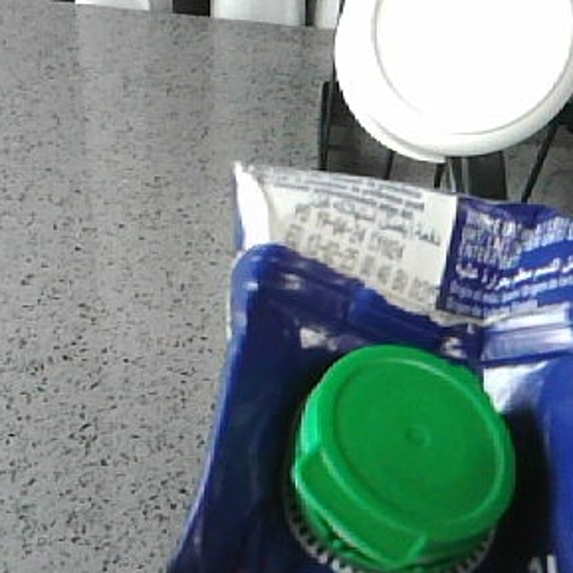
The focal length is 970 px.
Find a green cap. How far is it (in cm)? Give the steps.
Location: (403, 472)
Opposite edges: (297, 428), (510, 499)
Size in pixels = sqrt((510 - 297)**2 + (499 - 428)**2) = 225 px
Physical size ~ 3.0 cm
Depth = focal length * physical size / size in pixels = 970 * 3.0 / 225 = 12.9 cm
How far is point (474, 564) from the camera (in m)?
0.137
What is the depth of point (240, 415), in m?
0.134
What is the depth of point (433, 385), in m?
0.139
